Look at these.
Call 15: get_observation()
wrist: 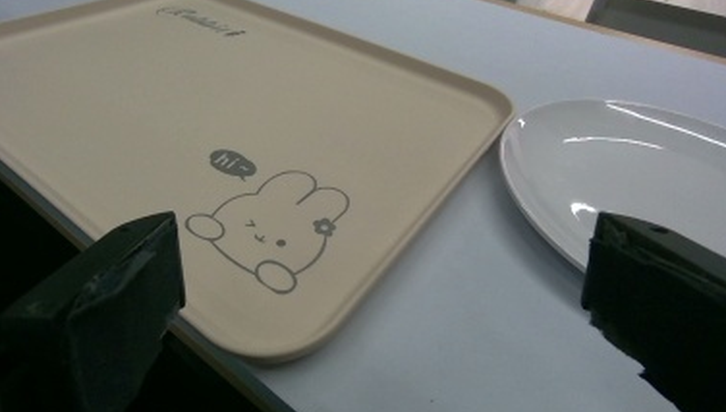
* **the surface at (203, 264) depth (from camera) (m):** 0.189
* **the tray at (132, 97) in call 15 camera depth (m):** 0.282
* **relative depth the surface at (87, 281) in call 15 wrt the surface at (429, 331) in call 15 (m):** -0.118
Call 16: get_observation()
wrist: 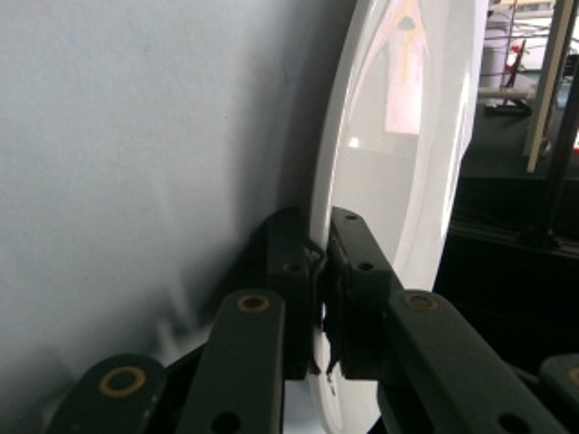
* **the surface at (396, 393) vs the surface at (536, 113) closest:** surface at (396, 393)
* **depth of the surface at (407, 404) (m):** 0.067
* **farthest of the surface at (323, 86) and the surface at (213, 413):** surface at (323, 86)
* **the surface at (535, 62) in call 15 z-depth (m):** 0.394
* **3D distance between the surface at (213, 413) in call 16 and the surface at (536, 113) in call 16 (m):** 1.453
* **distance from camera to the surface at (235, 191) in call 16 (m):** 0.085
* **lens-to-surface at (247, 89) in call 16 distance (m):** 0.081
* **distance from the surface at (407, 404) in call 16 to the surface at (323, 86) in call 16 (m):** 0.068
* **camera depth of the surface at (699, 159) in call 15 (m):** 0.285
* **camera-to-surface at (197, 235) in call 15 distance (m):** 0.200
